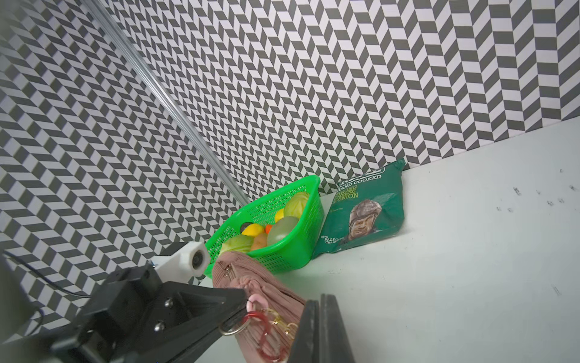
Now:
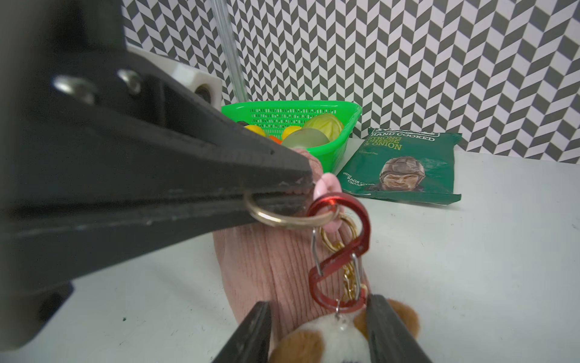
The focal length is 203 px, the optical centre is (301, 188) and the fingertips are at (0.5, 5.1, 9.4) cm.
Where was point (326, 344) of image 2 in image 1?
out of view
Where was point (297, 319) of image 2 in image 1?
out of view
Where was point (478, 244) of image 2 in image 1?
[424, 259]
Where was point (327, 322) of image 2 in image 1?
out of view
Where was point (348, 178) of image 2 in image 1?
[325, 239]
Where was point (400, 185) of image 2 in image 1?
[361, 230]
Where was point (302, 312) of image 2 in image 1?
out of view
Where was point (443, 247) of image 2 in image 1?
[398, 274]
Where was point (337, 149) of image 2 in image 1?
[305, 225]
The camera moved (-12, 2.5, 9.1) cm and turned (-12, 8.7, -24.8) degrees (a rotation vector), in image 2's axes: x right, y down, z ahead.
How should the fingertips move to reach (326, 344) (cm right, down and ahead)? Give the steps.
Same point in image 1: out of view, so can't triangulate
Estimated depth ≈ 8.5 cm
Right of the camera ≈ 1.0 cm
Down from the camera ≈ 6.1 cm
From the fingertips = (right, down, depth) - fingertips = (1.0, 6.1, 8.5) - (0.5, 5.1, 9.4) = (0.5, 1.0, -0.9) cm
Is that point where the fingertips would close? yes
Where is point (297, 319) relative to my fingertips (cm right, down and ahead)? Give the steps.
Same point in image 1: out of view, so can't triangulate
Estimated depth ≈ 9.2 cm
Right of the camera ≈ -0.2 cm
Down from the camera ≈ 5.5 cm
From the fingertips = (right, down, depth) - fingertips = (-0.2, 5.5, 9.2) - (0.5, 5.1, 9.4) = (-0.7, 0.4, -0.2) cm
Is that point where the fingertips would close? yes
